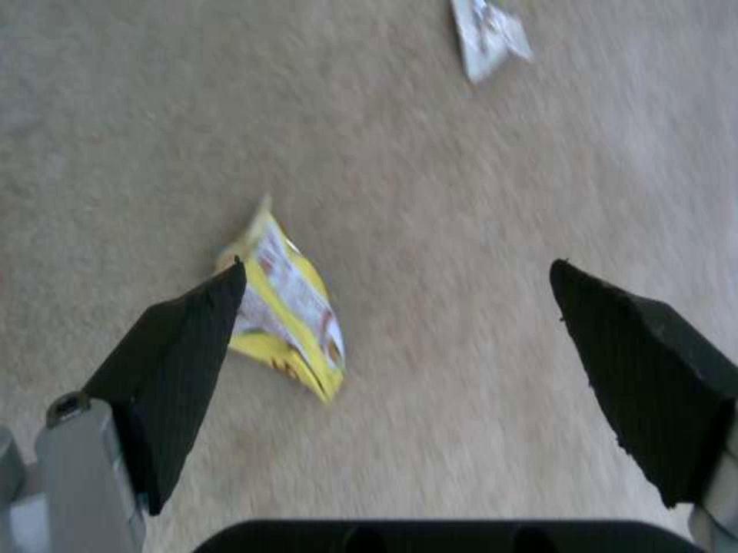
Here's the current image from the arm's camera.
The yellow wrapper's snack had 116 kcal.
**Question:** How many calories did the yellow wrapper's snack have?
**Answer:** 116 kcal

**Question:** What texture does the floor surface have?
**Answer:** Fuzzy, carpet-like

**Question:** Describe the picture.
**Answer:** Two black gripper fingers reach over a beige carpet-like surface with a crumpled yellow wrapper and a silvery piece of wrapper on it.

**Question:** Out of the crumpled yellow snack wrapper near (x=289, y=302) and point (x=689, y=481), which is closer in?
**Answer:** point (x=689, y=481)

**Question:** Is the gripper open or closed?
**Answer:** The gripper is open.

